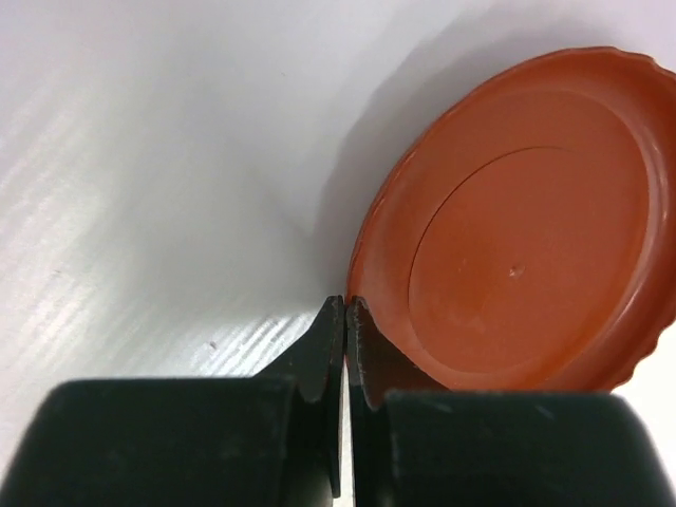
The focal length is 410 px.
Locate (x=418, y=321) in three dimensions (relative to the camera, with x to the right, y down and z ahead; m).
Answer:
(0.030, 0.027, 0.164)

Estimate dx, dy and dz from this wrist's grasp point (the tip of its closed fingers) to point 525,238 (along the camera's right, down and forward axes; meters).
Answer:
(0.073, -0.026, 0.018)

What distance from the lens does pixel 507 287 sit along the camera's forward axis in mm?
174

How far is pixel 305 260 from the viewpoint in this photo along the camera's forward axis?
0.472 feet

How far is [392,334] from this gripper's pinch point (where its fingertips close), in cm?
2.4

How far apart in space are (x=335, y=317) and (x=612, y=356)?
0.543ft

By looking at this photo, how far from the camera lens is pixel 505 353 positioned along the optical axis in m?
0.188

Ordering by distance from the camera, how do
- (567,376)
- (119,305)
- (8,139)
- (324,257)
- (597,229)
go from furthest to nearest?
(567,376), (597,229), (324,257), (119,305), (8,139)

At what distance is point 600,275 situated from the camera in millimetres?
191

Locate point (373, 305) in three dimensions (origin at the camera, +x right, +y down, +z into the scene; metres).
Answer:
(0.011, 0.019, 0.152)

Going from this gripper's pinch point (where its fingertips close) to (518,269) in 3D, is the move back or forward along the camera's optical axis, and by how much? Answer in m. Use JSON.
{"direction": "forward", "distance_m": 0.023}

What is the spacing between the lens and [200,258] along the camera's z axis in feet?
0.429

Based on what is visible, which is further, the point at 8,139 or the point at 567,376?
the point at 567,376

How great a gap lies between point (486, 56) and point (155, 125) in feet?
0.367

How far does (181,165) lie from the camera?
4.72 inches

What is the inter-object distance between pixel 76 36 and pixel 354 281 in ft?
0.345

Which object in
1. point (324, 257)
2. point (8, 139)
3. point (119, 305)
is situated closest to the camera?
point (8, 139)

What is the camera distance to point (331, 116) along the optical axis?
13.1 centimetres

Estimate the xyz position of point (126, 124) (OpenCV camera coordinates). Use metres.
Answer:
(-0.059, -0.035, 0.112)

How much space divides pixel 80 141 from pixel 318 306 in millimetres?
90

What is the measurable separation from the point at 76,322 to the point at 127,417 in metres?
0.111

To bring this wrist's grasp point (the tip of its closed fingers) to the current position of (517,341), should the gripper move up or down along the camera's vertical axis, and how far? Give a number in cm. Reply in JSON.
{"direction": "down", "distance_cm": 2.1}

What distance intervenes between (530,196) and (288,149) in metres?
0.096

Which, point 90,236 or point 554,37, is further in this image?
point 554,37

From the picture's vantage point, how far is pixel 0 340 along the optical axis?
118mm

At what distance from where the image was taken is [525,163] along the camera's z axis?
0.506ft

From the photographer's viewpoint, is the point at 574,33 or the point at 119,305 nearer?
the point at 119,305
